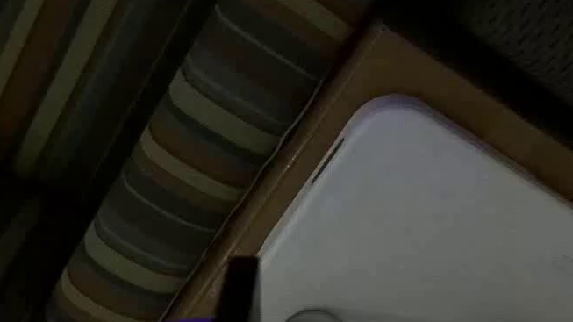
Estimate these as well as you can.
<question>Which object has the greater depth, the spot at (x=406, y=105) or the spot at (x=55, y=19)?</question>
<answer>My answer is the spot at (x=55, y=19).</answer>
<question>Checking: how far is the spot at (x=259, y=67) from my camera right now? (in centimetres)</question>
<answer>Close to 65.6 cm.</answer>
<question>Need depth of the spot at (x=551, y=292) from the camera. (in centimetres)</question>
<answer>The depth is 67.8 cm.</answer>
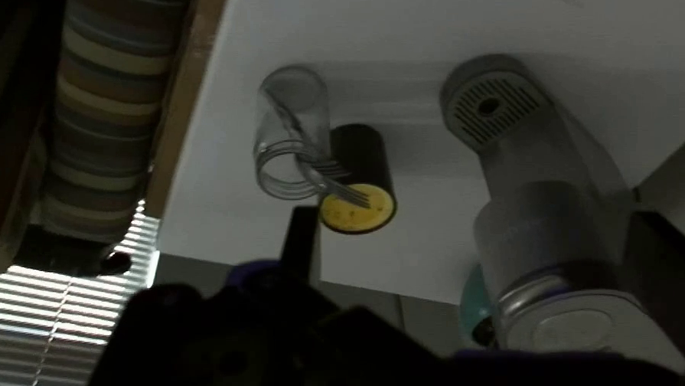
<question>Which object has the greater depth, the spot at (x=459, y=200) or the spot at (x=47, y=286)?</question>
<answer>My answer is the spot at (x=47, y=286).</answer>
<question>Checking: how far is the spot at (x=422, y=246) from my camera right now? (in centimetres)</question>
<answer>Close to 83.6 cm.</answer>
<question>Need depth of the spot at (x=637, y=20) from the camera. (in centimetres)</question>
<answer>The depth is 58.4 cm.</answer>
